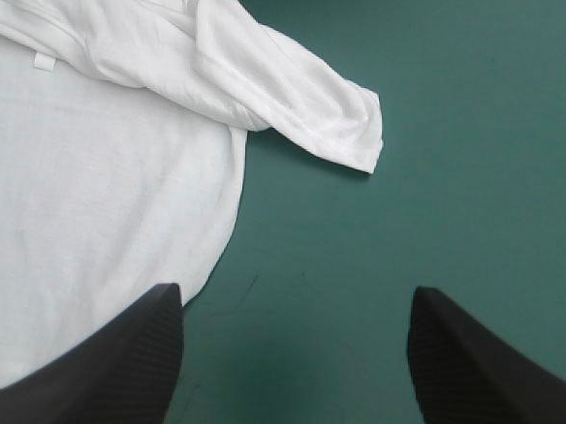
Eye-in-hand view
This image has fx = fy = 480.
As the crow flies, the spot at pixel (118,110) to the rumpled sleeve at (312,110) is 15 cm.
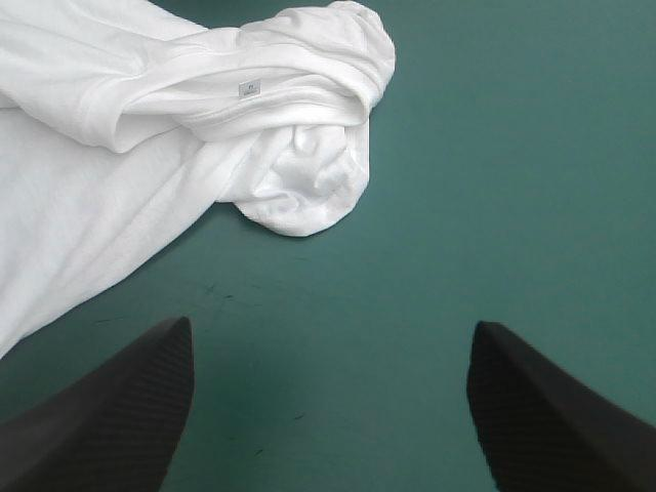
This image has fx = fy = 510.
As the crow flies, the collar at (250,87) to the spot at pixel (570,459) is 32 cm.
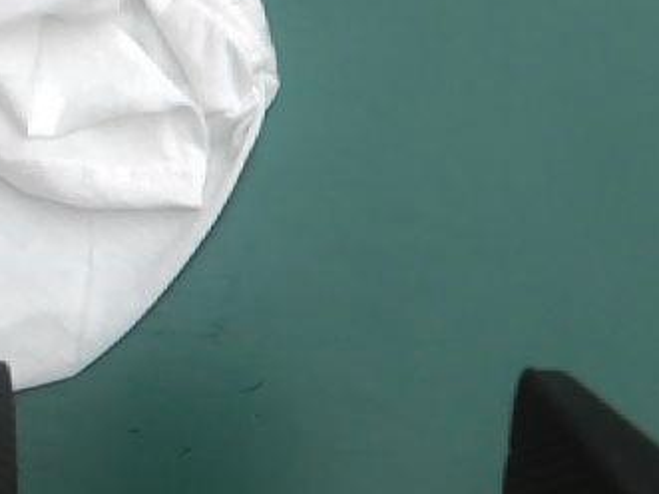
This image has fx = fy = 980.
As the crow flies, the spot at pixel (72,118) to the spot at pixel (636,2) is 23 cm.
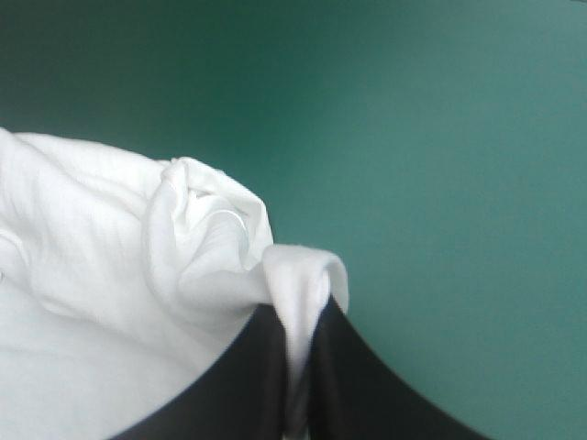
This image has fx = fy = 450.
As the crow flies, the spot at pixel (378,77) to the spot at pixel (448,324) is 16 cm.
